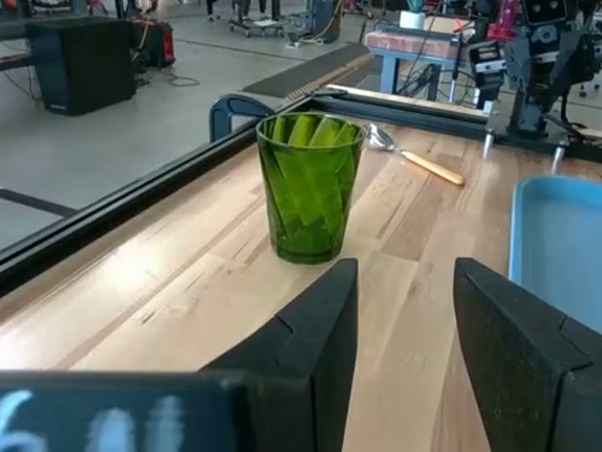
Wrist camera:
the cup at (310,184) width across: 7 centimeters
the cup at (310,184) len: 14 centimeters
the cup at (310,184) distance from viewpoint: 37 centimeters
